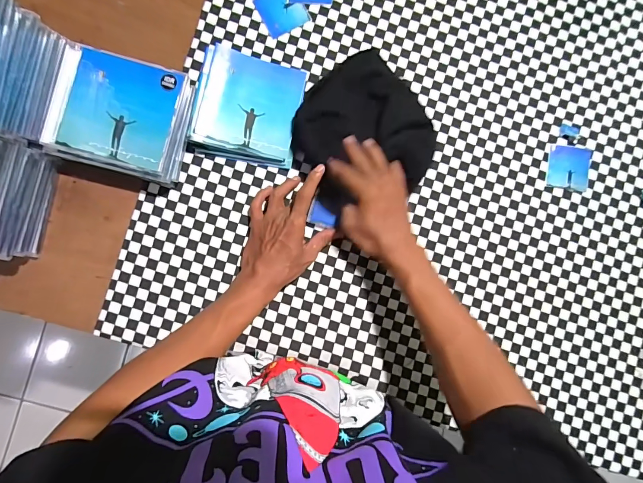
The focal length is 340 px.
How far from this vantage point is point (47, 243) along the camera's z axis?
1.468 ft

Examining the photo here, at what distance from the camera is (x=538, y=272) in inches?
19.17

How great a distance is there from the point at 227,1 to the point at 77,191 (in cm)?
32.9

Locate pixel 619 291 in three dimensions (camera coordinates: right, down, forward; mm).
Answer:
(431, 73, 492)

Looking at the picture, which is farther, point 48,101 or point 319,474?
point 48,101

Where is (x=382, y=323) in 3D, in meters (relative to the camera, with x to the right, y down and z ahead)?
(0.084, 0.112, 0.468)

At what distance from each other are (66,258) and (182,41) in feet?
1.08

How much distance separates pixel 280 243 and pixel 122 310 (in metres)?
0.23

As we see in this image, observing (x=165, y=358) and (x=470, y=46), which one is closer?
(x=165, y=358)

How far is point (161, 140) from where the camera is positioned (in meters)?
0.41

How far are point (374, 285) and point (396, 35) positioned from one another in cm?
35.9

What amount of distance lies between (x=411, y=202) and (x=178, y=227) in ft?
1.05

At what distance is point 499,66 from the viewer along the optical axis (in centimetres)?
49.7

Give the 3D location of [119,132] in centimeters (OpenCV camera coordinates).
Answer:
(-24.1, -13.0, 40.5)

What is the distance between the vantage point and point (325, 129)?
0.46 meters

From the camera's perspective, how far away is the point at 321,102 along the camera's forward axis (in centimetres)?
45.2

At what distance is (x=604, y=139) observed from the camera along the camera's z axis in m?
0.51

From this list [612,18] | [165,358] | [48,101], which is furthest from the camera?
[612,18]

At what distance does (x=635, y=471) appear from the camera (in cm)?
48.8

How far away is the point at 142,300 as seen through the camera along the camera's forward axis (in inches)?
17.68

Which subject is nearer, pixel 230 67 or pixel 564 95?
pixel 230 67

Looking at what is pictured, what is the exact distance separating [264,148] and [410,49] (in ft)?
0.84

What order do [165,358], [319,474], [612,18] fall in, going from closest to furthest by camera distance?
[319,474]
[165,358]
[612,18]
